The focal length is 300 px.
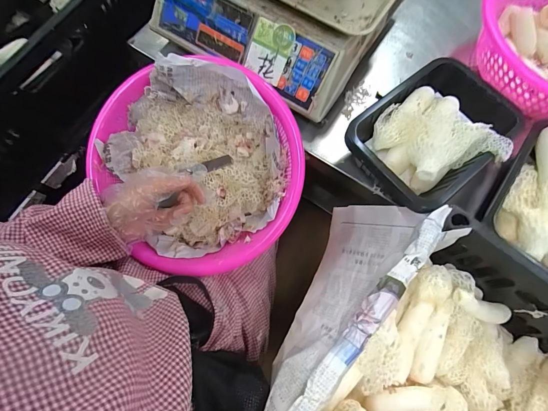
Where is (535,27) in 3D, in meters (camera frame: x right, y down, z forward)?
(0.425, -0.288, 0.493)

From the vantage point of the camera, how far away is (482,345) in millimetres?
419

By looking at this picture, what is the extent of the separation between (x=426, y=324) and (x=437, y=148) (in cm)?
22.8

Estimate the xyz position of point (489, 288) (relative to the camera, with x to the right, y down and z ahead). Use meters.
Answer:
(0.302, 0.116, 0.425)

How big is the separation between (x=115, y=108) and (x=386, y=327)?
454 millimetres

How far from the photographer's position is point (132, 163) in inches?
18.07

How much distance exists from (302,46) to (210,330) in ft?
1.288

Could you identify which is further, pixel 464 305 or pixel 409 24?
pixel 409 24

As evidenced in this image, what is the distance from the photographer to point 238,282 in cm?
43.8

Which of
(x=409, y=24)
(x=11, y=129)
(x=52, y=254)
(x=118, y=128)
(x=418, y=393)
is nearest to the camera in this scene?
(x=52, y=254)

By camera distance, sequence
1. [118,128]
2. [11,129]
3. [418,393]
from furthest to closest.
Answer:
[11,129] > [118,128] > [418,393]

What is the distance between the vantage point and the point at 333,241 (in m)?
0.503

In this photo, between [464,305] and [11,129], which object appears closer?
[464,305]

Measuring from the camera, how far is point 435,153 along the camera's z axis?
0.374 metres

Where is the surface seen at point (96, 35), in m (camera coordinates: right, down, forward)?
(-0.298, -0.286, 0.511)

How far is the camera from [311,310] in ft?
1.514

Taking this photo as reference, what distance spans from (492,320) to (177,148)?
1.662ft

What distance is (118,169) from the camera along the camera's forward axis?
1.439 ft

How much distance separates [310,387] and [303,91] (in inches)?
14.65

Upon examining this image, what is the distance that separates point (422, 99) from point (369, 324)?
0.309 m

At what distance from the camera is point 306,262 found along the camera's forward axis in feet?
3.207

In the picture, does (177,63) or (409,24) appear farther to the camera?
(409,24)

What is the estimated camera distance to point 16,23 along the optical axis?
556 mm
